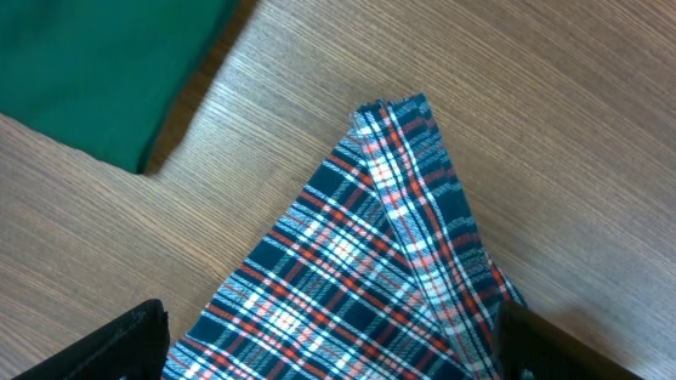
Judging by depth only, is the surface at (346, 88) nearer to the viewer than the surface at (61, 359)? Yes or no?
no
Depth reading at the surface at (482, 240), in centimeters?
30.9
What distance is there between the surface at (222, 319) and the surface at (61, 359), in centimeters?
24.8
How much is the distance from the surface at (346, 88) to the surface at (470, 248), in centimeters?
14.8
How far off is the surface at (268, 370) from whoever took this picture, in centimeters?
30.8
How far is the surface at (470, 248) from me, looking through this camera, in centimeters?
28.4
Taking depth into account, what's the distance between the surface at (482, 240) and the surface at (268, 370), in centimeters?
19.5
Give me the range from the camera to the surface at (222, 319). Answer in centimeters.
29.9
